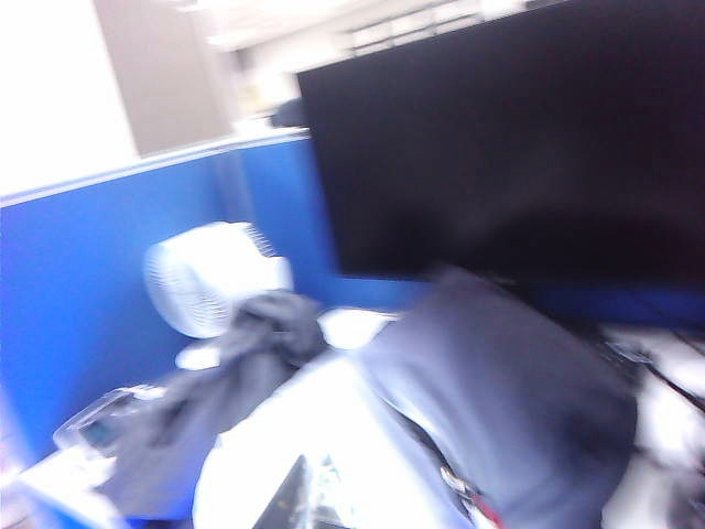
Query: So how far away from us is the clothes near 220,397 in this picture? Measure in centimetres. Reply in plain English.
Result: The clothes near 220,397 has a depth from the camera of 66.5 centimetres.
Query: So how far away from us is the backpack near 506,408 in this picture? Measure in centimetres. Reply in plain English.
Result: The backpack near 506,408 has a depth from the camera of 48.0 centimetres.
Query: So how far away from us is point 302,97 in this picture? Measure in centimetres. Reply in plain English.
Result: Point 302,97 has a depth from the camera of 78.3 centimetres.
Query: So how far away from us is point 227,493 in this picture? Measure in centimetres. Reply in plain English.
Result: Point 227,493 has a depth from the camera of 55.6 centimetres.
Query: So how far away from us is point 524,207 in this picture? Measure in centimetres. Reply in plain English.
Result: Point 524,207 has a depth from the camera of 65.7 centimetres.
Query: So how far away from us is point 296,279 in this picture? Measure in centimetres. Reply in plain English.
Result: Point 296,279 has a depth from the camera of 116.3 centimetres.
